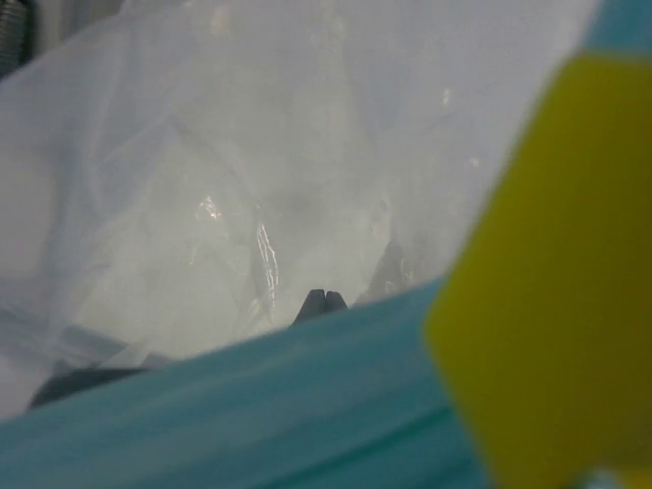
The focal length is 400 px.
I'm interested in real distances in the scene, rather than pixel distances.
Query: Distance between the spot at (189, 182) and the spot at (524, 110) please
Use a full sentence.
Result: The distance separating the spot at (189, 182) and the spot at (524, 110) is roughly 19.1 cm.
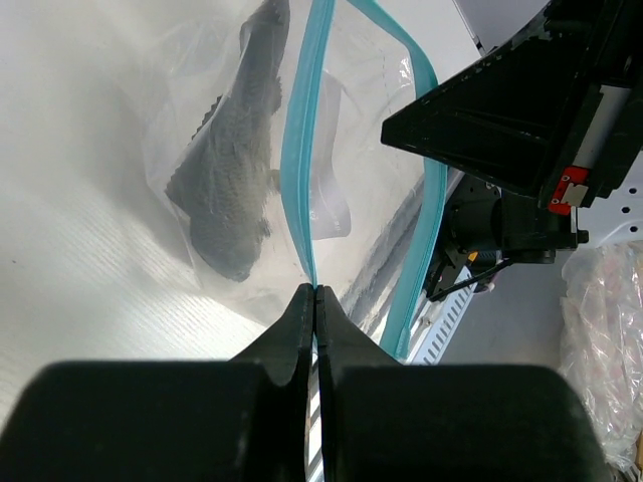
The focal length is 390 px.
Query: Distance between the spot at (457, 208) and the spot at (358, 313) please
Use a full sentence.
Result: The distance separating the spot at (457, 208) and the spot at (358, 313) is roughly 19.0 cm.
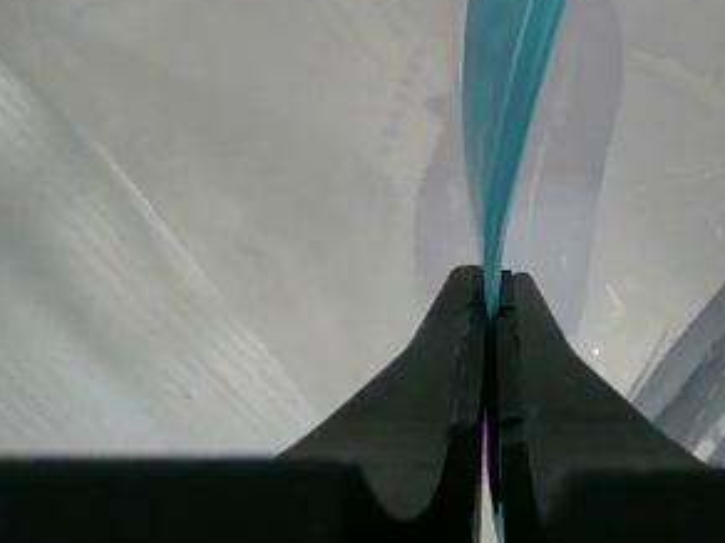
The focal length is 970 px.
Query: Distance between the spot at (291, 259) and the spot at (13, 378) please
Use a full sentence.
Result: The distance separating the spot at (291, 259) and the spot at (13, 378) is roughly 7.8 cm.
